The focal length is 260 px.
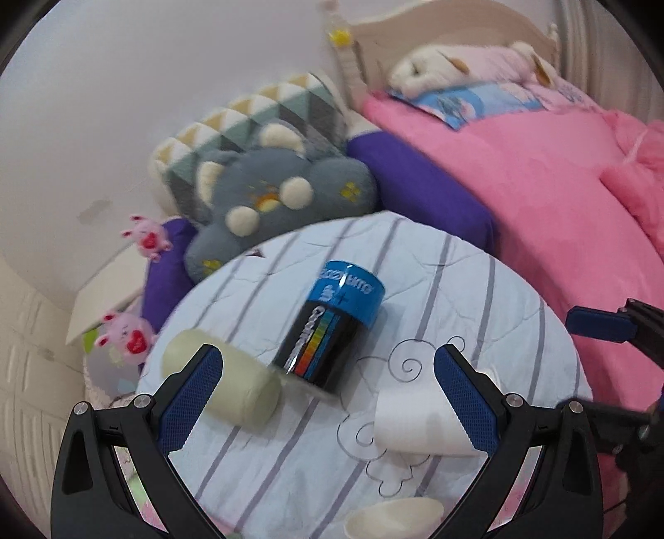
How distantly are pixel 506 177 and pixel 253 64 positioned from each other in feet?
2.98

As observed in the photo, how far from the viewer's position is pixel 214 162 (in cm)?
68.2

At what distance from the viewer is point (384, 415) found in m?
0.15

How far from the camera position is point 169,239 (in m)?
0.71

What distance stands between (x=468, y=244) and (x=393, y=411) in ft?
0.70

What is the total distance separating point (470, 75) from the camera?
634mm

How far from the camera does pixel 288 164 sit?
70.2 centimetres

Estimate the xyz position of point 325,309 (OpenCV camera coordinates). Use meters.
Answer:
(-0.001, 0.029, 0.202)

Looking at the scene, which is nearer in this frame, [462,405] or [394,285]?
[462,405]

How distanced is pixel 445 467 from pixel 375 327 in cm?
15.4

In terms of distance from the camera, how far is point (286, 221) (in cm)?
73.8

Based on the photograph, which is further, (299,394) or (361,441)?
(299,394)

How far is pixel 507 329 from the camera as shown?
0.20 m

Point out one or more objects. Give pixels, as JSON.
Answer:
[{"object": "pale green roll", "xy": [223, 385]}]

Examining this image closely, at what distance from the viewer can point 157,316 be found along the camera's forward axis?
0.55m

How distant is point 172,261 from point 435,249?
0.70 metres

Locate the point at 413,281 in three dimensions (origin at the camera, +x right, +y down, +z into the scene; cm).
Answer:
(9.2, 0.8, 26.0)

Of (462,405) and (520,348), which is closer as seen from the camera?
(462,405)
